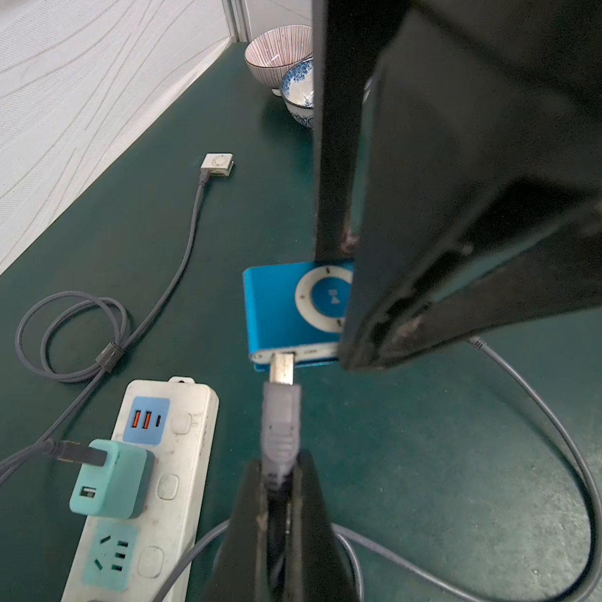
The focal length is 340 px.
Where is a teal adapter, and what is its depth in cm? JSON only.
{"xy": [113, 485], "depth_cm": 21.1}
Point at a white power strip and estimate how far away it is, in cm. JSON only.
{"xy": [129, 553], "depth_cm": 22.8}
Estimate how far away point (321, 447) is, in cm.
26.5
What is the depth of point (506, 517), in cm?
22.2
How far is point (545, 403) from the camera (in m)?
0.239
